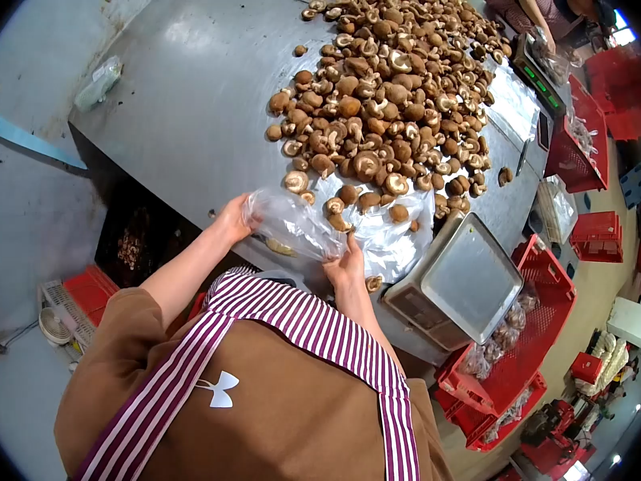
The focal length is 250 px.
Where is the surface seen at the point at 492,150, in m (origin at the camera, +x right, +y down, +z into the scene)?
(0.564, -0.294, 0.620)

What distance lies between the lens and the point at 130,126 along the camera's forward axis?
54.1cm

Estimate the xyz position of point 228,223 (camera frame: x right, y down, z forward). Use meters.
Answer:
(-0.183, -0.033, 0.465)

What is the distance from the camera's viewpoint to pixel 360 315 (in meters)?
0.458

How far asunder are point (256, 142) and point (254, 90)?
16.1cm

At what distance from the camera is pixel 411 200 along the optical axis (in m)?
0.585

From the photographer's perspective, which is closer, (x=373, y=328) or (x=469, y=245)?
(x=373, y=328)

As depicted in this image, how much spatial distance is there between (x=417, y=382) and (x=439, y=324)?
0.273 metres

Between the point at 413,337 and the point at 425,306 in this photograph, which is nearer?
the point at 425,306

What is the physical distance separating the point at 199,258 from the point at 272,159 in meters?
0.313

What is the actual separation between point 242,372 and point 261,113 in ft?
1.982

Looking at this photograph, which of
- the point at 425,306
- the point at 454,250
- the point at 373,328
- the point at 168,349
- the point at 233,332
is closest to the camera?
the point at 168,349

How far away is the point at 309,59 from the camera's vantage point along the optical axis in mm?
558

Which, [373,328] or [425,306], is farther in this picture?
[425,306]

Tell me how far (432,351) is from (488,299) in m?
0.246

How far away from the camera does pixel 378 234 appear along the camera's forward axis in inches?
23.13

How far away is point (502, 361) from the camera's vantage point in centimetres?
111.7

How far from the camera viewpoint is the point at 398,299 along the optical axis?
1.966 ft

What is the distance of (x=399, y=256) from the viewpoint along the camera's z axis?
611 mm

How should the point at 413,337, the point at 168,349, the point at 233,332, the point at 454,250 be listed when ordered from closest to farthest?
the point at 168,349 → the point at 233,332 → the point at 454,250 → the point at 413,337

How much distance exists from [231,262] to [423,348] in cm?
64.6

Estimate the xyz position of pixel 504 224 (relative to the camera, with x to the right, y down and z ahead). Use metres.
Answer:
(0.614, -0.052, 0.649)

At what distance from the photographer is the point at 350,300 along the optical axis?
0.472m
